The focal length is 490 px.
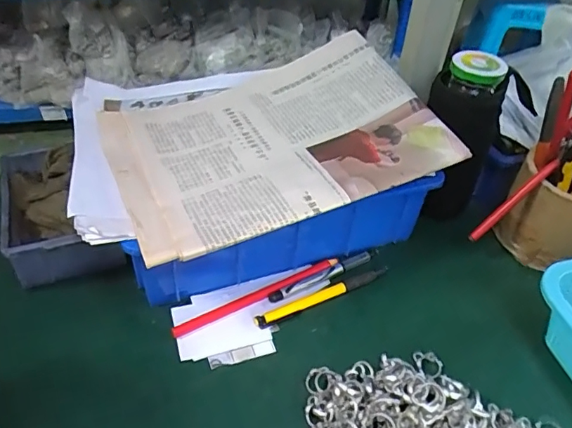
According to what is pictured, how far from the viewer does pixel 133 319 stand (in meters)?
0.43

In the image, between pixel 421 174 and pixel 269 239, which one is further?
pixel 269 239

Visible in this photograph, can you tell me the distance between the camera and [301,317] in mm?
429

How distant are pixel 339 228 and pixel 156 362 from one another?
194mm

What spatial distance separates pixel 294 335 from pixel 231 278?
0.261 ft

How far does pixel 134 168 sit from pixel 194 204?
7.7 cm

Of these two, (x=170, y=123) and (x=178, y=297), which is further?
(x=170, y=123)

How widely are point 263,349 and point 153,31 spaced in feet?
7.42

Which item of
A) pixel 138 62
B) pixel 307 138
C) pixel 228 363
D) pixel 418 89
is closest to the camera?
pixel 228 363

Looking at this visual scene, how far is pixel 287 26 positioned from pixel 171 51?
648mm

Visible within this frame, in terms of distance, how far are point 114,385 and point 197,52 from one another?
1.98 m

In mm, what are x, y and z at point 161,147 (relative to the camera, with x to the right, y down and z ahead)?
(-117, -62, 461)

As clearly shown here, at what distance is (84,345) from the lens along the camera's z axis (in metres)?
0.42

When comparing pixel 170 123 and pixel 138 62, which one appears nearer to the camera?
pixel 170 123

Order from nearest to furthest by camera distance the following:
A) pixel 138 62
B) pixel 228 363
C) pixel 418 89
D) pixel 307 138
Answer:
pixel 228 363, pixel 307 138, pixel 418 89, pixel 138 62

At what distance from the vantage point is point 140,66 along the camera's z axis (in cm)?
245.1

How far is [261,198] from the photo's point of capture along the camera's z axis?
389 millimetres

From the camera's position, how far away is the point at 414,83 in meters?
0.48

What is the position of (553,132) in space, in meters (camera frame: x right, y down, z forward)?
(0.232, -0.070, 0.427)

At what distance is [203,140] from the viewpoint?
457mm

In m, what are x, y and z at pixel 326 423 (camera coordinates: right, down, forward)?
(0.029, 0.148, 0.347)

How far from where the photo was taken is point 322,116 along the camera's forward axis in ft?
1.50

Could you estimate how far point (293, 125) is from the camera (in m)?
0.45
